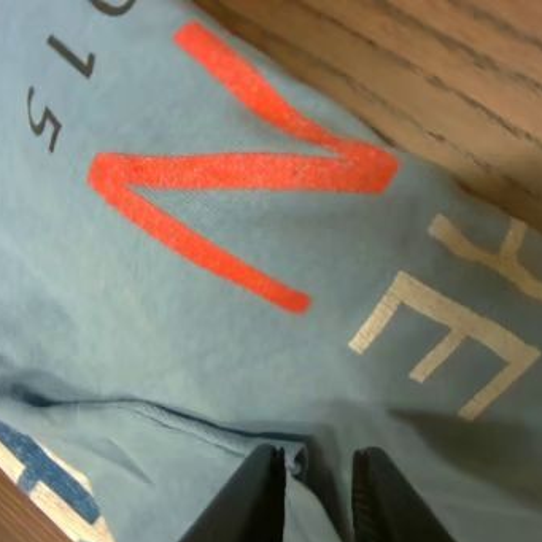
Input: What two moves in the plane perpendicular to the gripper's axis would put the TCP in line with the T-shirt at column 174, row 280? Roughly is fine. Write numbers in words.
Output: Left by three centimetres, then up by three centimetres
Input: Ignoring left-right and up-down, how far ahead of the fingers along the gripper's pointing direction is the T-shirt at column 174, row 280? Roughly is fine. Write numbers in words.
Output: Three centimetres
